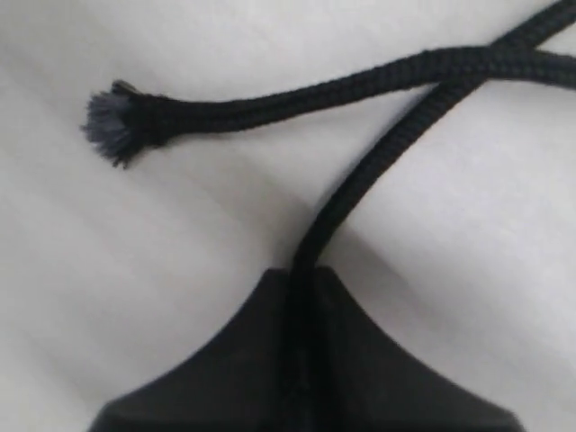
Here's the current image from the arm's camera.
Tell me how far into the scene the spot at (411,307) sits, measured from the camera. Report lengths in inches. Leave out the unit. 5.0
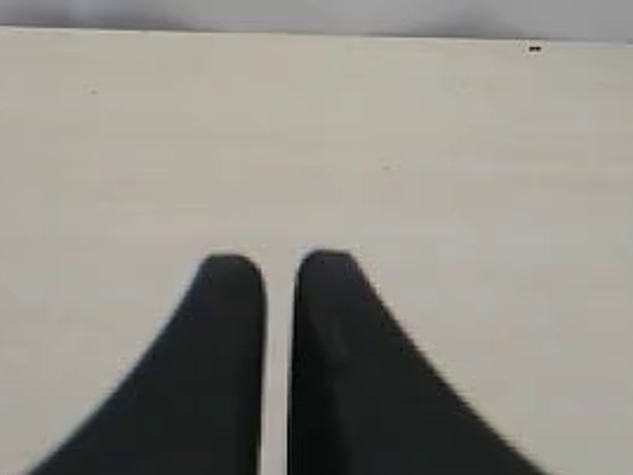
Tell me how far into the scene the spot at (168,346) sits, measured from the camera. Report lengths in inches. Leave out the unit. 3.8
